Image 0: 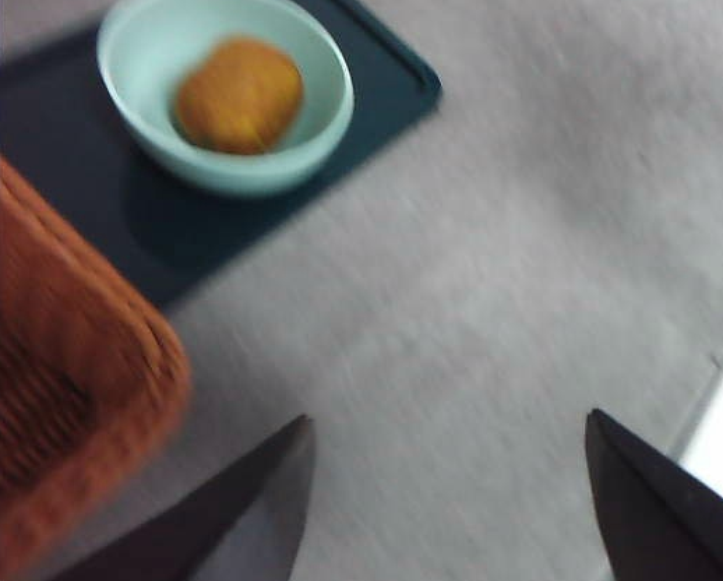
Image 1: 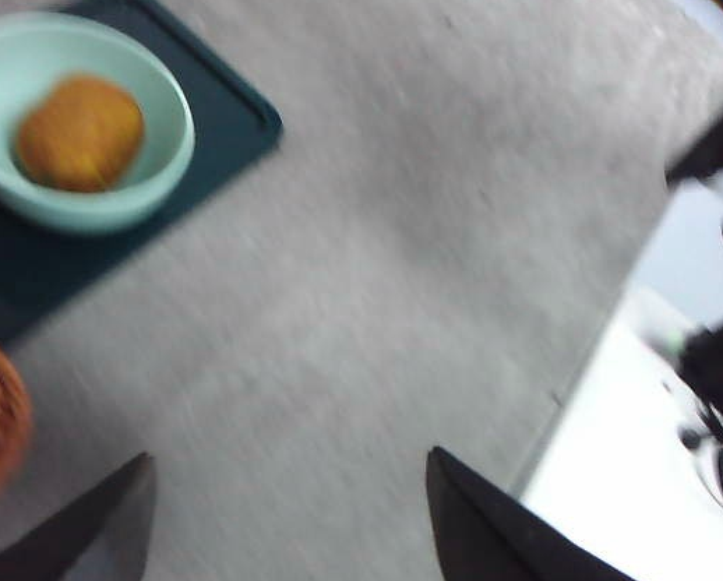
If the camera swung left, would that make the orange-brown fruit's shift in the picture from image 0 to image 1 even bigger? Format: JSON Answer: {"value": "no"}
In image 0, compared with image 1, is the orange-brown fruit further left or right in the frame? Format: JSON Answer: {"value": "right"}
